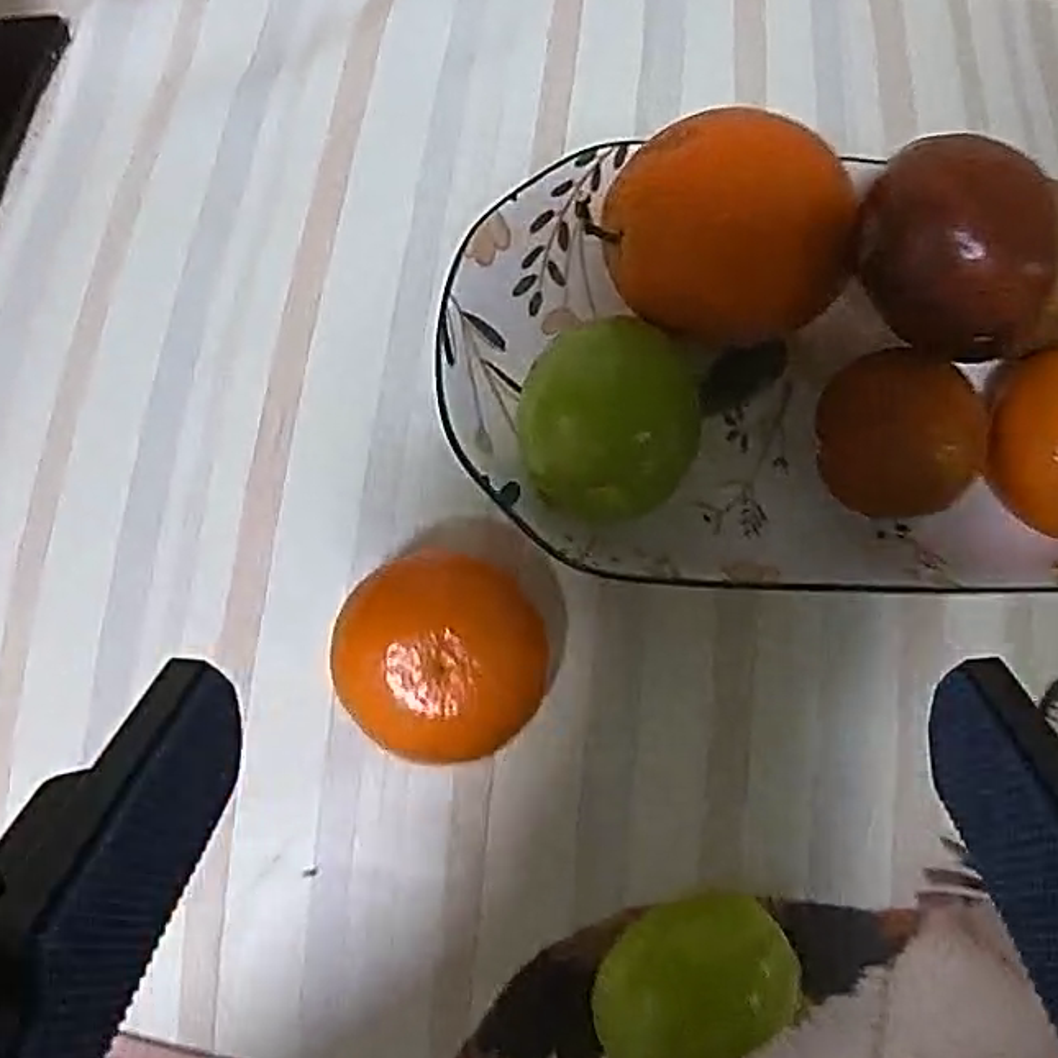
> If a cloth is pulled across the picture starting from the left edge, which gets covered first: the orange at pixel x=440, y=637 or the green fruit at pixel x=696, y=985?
the orange
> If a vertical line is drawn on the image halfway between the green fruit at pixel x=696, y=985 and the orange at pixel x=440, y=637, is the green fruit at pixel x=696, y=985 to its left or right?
right
